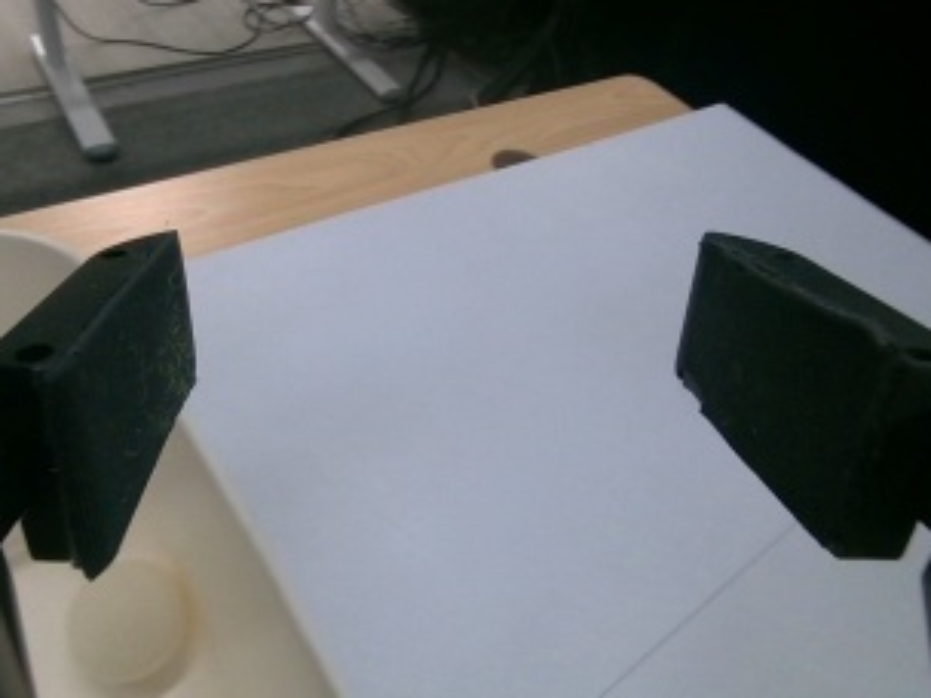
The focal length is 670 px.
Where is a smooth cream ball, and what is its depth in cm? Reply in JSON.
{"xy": [127, 619], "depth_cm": 24.8}
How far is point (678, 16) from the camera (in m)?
1.449
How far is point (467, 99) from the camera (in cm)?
197.9
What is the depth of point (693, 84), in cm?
146.6
